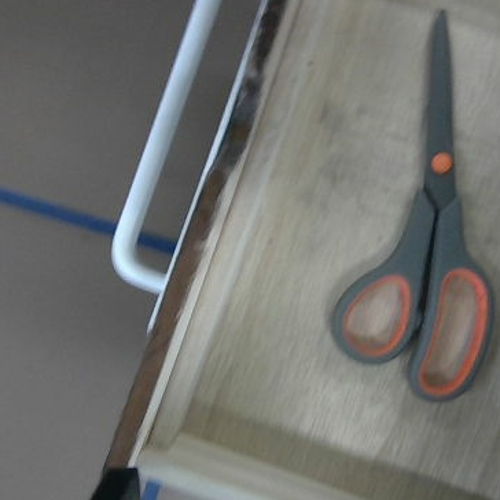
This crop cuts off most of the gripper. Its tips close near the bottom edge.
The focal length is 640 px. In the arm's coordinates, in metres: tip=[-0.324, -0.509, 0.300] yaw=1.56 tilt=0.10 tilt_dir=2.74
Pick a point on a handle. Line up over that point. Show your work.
Handle: at (459, 308)
Going straight down, the gripper lands at: (294, 363)
Gap right in the image ~ 0.082 m
Gap up in the image ~ 0.027 m
Image right, in the arm's axes = (cos(yaw), sin(yaw)) = (cos(1.56), sin(1.56)) = (0.011, 1.000)
Image up, in the arm's axes = (-sin(yaw), cos(yaw)) = (-1.000, 0.011)
Move = gap right * image right + gap up * image up = 0.082 * (0.011, 1.000) + 0.027 * (-1.000, 0.011) = (-0.026, 0.082) m
Goal = tip + move = (-0.324, -0.509) + (-0.026, 0.082) = (-0.350, -0.427) m
Length of the move = sqrt((-0.026)**2 + 0.082**2) = 0.086 m
Lined up already (within 0.02 m)? 0.086 >= 0.02, so no
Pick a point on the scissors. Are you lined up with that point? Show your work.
Scissors: at (432, 291)
Going straight down, the gripper lands at: (294, 363)
Gap right in the image ~ 0.068 m
Gap up in the image ~ 0.036 m
Image right, in the arm's axes = (cos(yaw), sin(yaw)) = (cos(1.56), sin(1.56)) = (0.011, 1.000)
Image up, in the arm's axes = (-sin(yaw), cos(yaw)) = (-1.000, 0.011)
Move = gap right * image right + gap up * image up = 0.068 * (0.011, 1.000) + 0.036 * (-1.000, 0.011) = (-0.035, 0.068) m
Goal = tip + move = (-0.324, -0.509) + (-0.035, 0.068) = (-0.359, -0.441) m
Length of the move = sqrt((-0.035)**2 + 0.068**2) = 0.076 m
Lined up (within 0.02 m)? 0.076 >= 0.02, so no
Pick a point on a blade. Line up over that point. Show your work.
Blade: at (440, 120)
Going straight down, the gripper lands at: (294, 363)
Gap right in the image ~ 0.075 m
Gap up in the image ~ 0.121 m
Image right, in the arm's axes = (cos(yaw), sin(yaw)) = (cos(1.56), sin(1.56)) = (0.011, 1.000)
Image up, in the arm's axes = (-sin(yaw), cos(yaw)) = (-1.000, 0.011)
Move = gap right * image right + gap up * image up = 0.075 * (0.011, 1.000) + 0.121 * (-1.000, 0.011) = (-0.120, 0.076) m
Goal = tip + move = (-0.324, -0.509) + (-0.120, 0.076) = (-0.444, -0.433) m
Length of the move = sqrt((-0.120)**2 + 0.076**2) = 0.142 m
Lined up already (within 0.02 m)? 0.142 >= 0.02, so no
